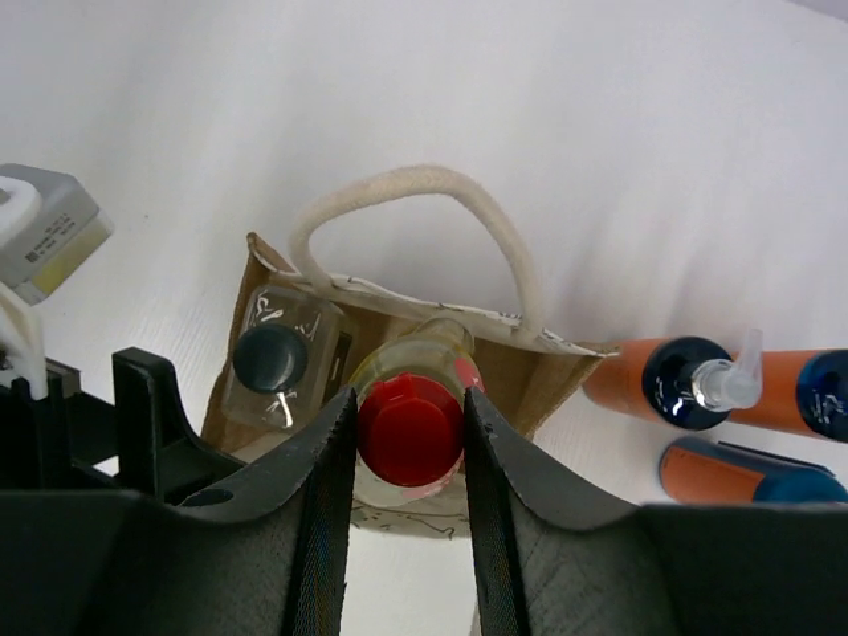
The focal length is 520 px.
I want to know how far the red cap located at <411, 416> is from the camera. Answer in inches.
5.0 in, roughly.
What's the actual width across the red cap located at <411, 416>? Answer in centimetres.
2.6 cm, roughly.
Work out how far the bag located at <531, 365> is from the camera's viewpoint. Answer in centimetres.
That's 42.6 cm.
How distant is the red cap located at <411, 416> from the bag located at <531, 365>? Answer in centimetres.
Close to 31.2 cm.
